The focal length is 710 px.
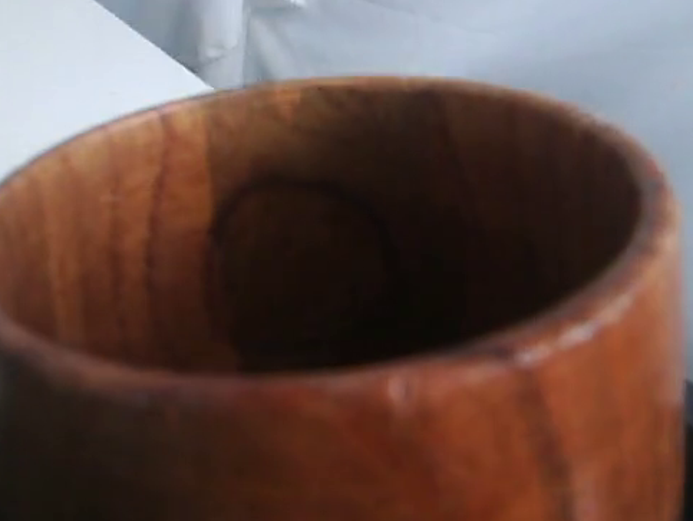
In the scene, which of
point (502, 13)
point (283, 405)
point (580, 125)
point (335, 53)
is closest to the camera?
point (283, 405)

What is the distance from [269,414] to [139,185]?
5.9cm

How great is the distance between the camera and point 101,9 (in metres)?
0.834

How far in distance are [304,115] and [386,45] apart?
772mm

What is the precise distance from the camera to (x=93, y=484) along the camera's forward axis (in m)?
0.061

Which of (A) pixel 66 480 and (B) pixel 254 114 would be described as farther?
(B) pixel 254 114

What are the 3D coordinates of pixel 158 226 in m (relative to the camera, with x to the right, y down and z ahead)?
(-0.029, -0.005, 0.107)

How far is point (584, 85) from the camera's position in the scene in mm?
707

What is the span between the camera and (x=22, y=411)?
6.3 centimetres

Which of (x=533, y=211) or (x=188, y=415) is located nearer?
(x=188, y=415)

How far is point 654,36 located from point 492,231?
0.634 metres

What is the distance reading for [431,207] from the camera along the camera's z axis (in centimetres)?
11.3

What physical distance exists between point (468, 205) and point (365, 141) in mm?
19

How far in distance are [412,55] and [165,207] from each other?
2.494 feet

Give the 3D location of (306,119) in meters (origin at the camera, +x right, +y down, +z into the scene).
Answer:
(-0.006, -0.022, 0.110)

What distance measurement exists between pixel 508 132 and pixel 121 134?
56 millimetres

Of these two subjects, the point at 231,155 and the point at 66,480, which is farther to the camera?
the point at 231,155

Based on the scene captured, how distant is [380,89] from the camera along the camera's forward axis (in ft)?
0.356

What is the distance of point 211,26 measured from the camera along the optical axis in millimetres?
916

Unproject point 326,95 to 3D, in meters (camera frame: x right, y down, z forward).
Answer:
(-0.003, -0.026, 0.109)

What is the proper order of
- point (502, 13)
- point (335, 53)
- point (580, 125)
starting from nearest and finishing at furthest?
point (580, 125) < point (502, 13) < point (335, 53)

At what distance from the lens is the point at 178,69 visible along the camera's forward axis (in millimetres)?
778

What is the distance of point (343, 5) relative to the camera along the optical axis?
2.823 ft
